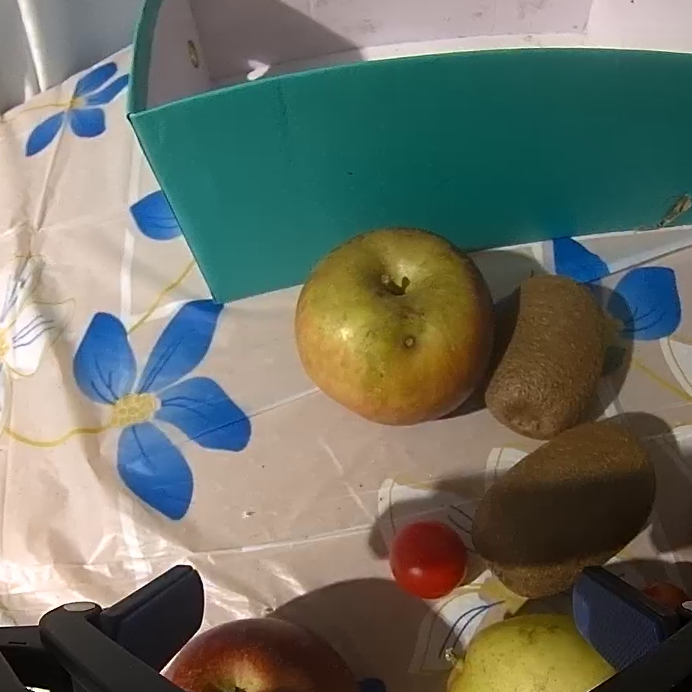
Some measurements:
**In the real world, how wide is the green-brown apple at x=395, y=313?**
It measures about 6.5 centimetres.

**Is the teal box at x=477, y=82 nearer the camera than the yellow-green fruit at x=524, y=666, or is it the reverse?**
The yellow-green fruit, by the look of it.

